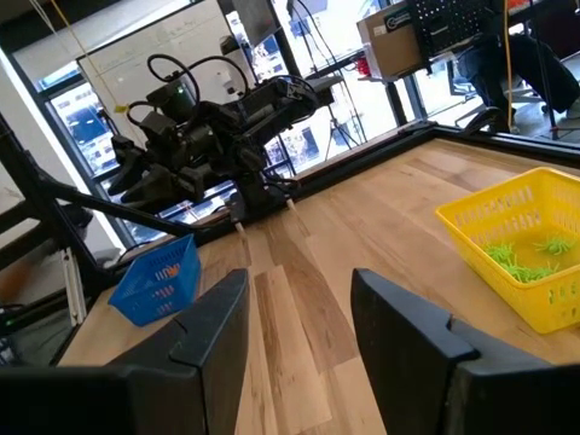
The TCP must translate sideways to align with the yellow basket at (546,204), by 25.4cm to the right.
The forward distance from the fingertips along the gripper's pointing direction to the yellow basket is 25.9cm.
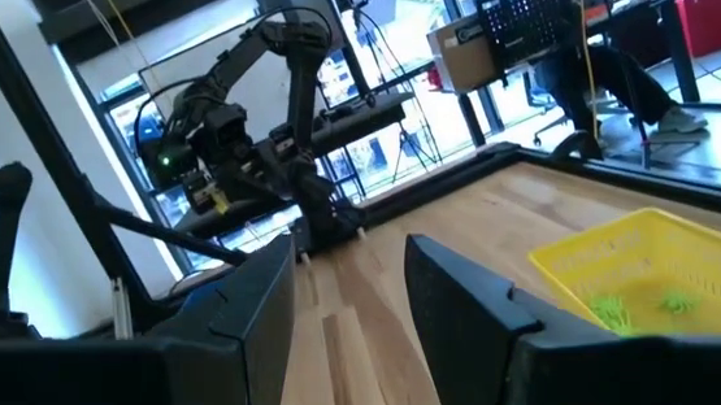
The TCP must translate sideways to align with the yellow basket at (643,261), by 26.8cm to the right.
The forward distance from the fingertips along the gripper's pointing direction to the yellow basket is 21.6cm.
